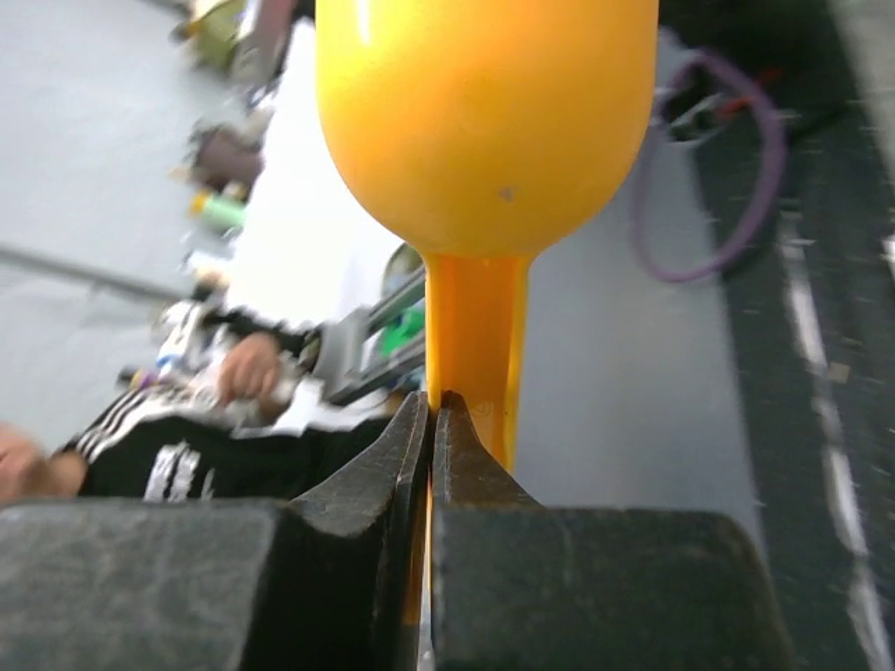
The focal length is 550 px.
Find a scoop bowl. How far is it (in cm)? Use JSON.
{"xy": [485, 112], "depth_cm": 8.2}
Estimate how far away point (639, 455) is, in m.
0.428
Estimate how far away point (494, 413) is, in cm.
13.1
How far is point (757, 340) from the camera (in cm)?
36.9
